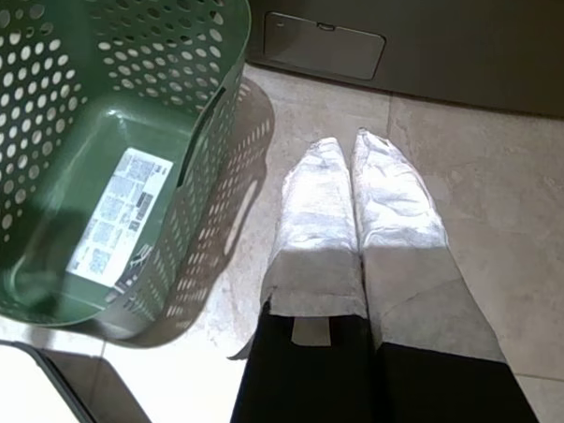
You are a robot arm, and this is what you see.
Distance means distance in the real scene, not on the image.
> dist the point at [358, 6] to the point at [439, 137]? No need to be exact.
264 mm.
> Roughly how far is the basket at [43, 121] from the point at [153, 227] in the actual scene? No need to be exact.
199 mm.
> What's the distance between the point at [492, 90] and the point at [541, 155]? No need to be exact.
132 mm.
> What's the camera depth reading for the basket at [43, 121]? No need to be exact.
786 mm.
